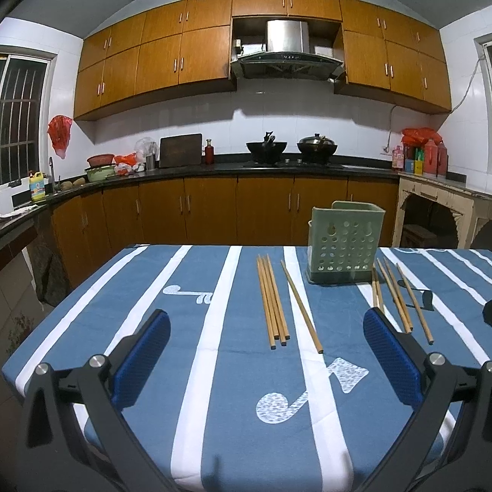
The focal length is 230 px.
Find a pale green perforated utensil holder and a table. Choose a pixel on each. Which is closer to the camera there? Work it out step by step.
Pale green perforated utensil holder: pixel (346, 243), depth ≈ 40.1 cm
Table: pixel (209, 378), depth ≈ 23.1 cm
Comparison: 23.1 < 40.1
Closer to the camera: table
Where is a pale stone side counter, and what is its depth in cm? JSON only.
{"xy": [466, 212], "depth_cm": 79.5}
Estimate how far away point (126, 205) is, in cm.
157.0
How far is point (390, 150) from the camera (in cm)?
193.6
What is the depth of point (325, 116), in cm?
184.6
